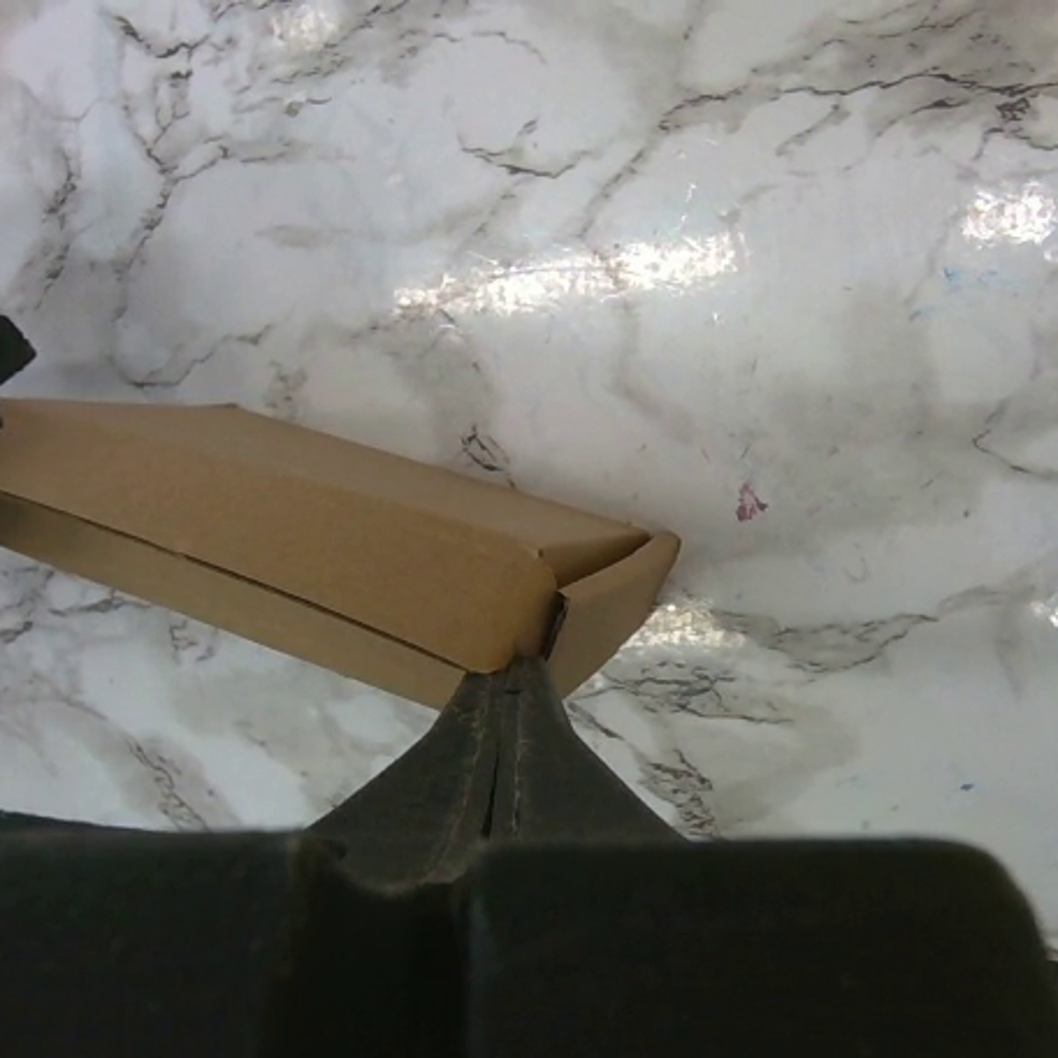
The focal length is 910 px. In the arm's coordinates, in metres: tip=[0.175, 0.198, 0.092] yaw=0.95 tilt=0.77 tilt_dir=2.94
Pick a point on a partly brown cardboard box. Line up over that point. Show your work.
Partly brown cardboard box: pixel (400, 574)
Spot straight below the gripper: (577, 634)
Error right in the picture ≈ -0.016 m
Error up in the picture ≈ 0.018 m
Picture right, in the arm's axes = (cos(yaw), sin(yaw)) = (cos(0.95), sin(0.95)) = (0.582, 0.813)
Picture up, in the arm's axes = (-sin(yaw), cos(yaw)) = (-0.813, 0.582)
Move = error right × picture right + error up × picture up = -0.016 × (0.582, 0.813) + 0.018 × (-0.813, 0.582) = (-0.024, -0.003) m
Target = tip + move = (0.175, 0.198) + (-0.024, -0.003) = (0.151, 0.195) m
Length of the move = √((-0.024)² + (-0.003)²) = 0.024 m
Lined up before the move (within 0.02 m)? 0.024 ≥ 0.02, so no
